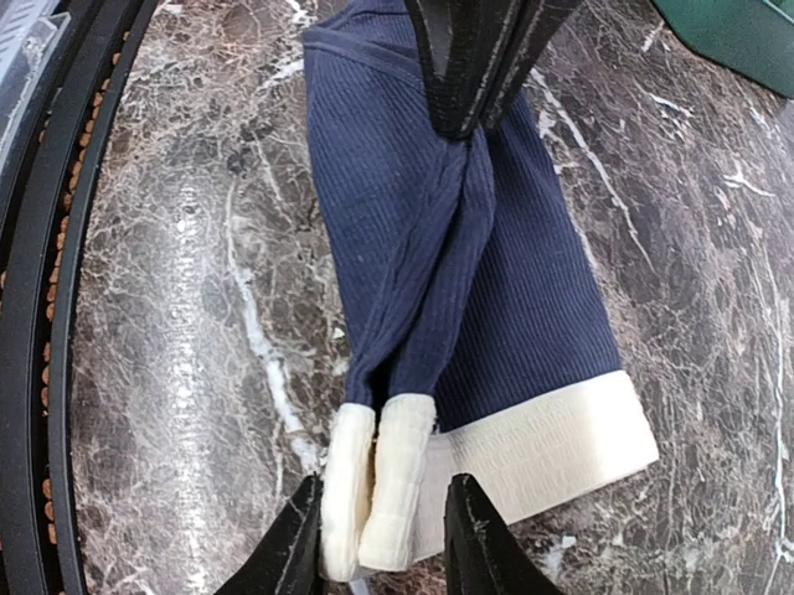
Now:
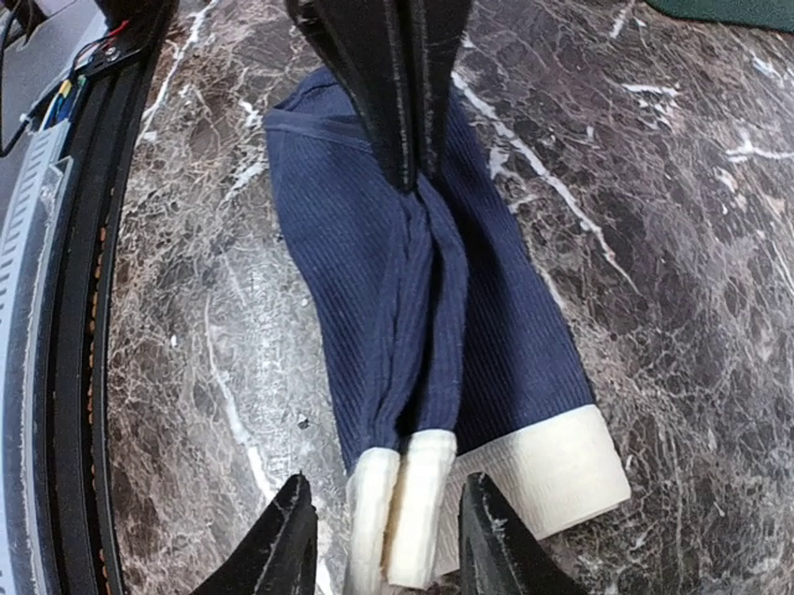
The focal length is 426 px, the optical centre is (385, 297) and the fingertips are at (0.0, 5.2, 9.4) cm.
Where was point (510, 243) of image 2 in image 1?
[555, 199]
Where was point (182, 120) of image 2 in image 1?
[215, 1]
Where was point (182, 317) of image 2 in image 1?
[197, 201]
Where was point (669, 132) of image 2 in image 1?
[682, 145]
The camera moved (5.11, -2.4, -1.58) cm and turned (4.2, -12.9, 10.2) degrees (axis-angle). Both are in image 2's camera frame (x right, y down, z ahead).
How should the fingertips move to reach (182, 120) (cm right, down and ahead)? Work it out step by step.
Match in image 1: (215, 1)
Lens distortion: too large to triangulate
Depth by eye ≈ 23.0 cm
Right of the camera ≈ -12.7 cm
Down from the camera ≈ -11.0 cm
From the fingertips = (right, down, depth) − fingertips = (-12.7, -11.0, 23.0) − (0.0, 5.2, 9.4) = (-12.7, -16.2, 13.6) cm
Would the fingertips close on that exact spot? no
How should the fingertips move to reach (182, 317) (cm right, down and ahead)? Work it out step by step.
Match in image 1: (197, 201)
Lens distortion: large, but it mostly cancels out here
Corrected for the turn = (197, 201) rotated by (-4.2, 12.9, -10.2) degrees = (294, 263)
Parallax in x = 294 − 182 = 112 px
Pixels from centre = 294 − 385 = -91 px
Depth = (focal length × move right − pixels from centre × move ahead) / parallax = (426 × 5.11 − (-91) × (-1.58)) / 112 = (2176.86 − 143.78) / 112 = 2033.08 / 112 = 18.2 cm
Right of the camera ≈ -9.4 cm
Down from the camera ≈ 1.0 cm
From the fingertips = (right, down, depth) − fingertips = (-9.4, 1.0, 18.2) − (0.0, 5.2, 9.4) = (-9.4, -4.2, 8.8) cm
Would the fingertips close on that exact spot? no
